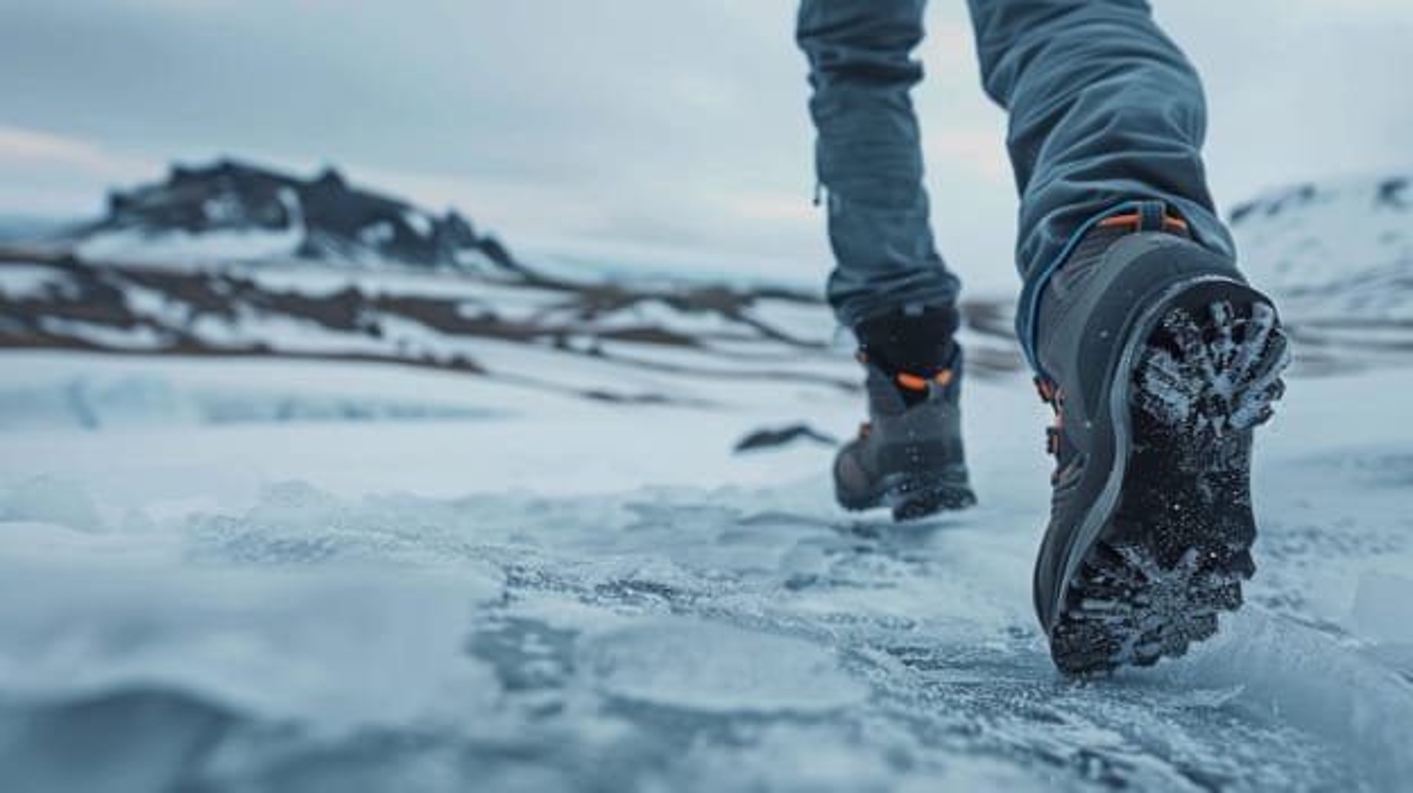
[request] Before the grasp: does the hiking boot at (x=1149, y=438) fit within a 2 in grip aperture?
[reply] no
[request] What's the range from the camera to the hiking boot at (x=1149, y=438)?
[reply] around 27.2 in
